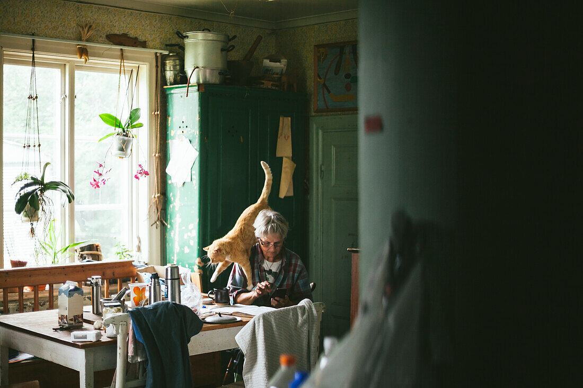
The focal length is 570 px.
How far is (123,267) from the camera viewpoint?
12.4 feet

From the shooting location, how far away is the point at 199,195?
163 inches

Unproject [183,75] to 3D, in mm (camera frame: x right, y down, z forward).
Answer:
(-825, -900, 4320)

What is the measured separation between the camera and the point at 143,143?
14.5ft

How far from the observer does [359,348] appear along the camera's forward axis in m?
0.41

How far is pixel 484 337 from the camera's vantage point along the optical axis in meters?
0.38

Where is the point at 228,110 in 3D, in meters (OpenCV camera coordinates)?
(-0.47, -0.63, 4.27)

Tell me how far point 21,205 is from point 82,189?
1.82 feet

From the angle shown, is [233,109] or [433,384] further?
[233,109]

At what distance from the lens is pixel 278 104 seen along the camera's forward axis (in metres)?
4.57

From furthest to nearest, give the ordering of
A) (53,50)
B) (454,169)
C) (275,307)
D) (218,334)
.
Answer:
(53,50)
(275,307)
(218,334)
(454,169)

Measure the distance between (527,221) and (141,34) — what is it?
434cm

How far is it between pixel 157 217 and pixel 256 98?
1.21 meters

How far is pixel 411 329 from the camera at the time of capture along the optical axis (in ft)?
1.31

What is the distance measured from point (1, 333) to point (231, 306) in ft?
3.83

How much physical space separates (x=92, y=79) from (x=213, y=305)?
208 centimetres

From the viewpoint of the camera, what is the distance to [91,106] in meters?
4.24

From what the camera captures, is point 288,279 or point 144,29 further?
point 144,29

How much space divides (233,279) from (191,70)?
65.5 inches

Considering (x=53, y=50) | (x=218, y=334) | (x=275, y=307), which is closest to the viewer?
(x=218, y=334)

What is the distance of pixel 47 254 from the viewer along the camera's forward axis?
3957 millimetres

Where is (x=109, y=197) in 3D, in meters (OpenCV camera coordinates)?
(-1.40, 0.02, 4.37)

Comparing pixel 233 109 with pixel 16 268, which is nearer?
pixel 16 268
